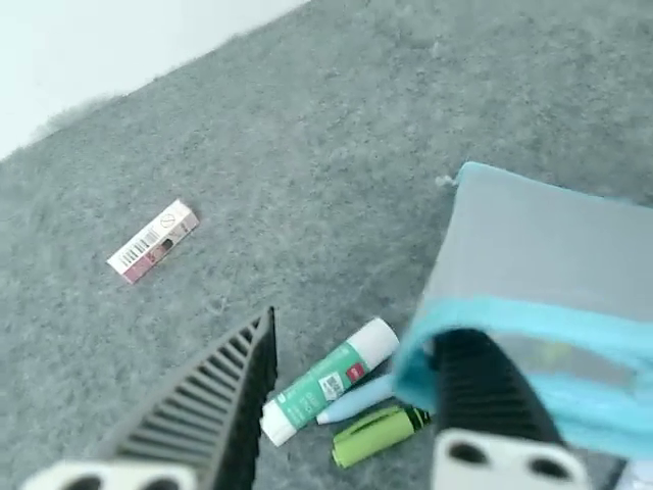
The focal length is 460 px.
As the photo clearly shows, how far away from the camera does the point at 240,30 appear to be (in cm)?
36.0

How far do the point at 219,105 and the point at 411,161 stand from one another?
146mm

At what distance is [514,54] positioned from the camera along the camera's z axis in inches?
11.99

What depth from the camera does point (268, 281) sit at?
0.867 ft

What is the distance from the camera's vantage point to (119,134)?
33.5 cm

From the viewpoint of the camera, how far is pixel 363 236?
265 millimetres

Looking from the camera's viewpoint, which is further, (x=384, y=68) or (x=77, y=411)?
(x=384, y=68)

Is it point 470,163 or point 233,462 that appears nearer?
point 233,462

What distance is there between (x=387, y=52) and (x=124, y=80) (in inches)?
8.16

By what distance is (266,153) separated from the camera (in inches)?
12.02

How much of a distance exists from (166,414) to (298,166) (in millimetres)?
227

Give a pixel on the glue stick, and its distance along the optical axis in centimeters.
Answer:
(329, 382), 22.7 centimeters

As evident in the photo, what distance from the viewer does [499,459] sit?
0.225ft

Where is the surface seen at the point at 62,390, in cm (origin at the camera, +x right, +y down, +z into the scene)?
(-14.5, 7.8, 25.5)

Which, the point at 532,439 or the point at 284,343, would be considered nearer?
the point at 532,439

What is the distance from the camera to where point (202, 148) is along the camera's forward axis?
12.47 inches

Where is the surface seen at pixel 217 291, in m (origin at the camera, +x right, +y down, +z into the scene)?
(-0.062, 0.025, 0.267)

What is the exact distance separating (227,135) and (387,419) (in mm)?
212
